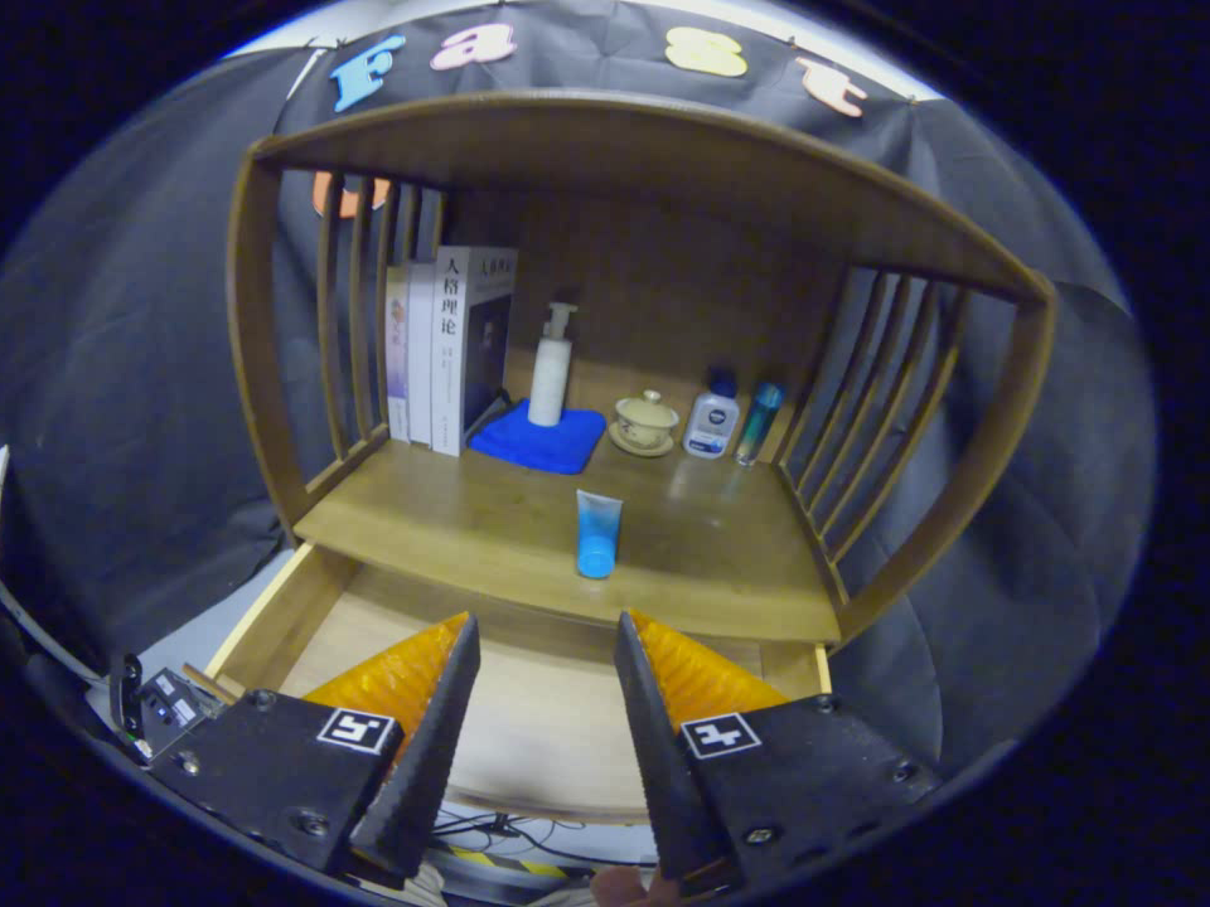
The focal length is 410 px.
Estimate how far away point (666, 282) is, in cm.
46.0
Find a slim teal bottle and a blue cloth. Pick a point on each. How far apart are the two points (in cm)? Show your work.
Slim teal bottle: at (770, 394), depth ~ 47.7 cm
Blue cloth: at (530, 445), depth ~ 48.6 cm
Gap across the image ~ 32.3 cm
Depth gap = 48.6 - 47.7 = 0.9 cm
Straight-line distance = sqrt(gap across the image**2 + depth gap**2) = sqrt(32.3**2 + 0.9**2) = 32.3 cm
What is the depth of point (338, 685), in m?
0.081
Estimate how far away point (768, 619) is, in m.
0.293
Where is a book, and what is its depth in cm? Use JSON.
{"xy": [474, 281], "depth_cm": 37.5}
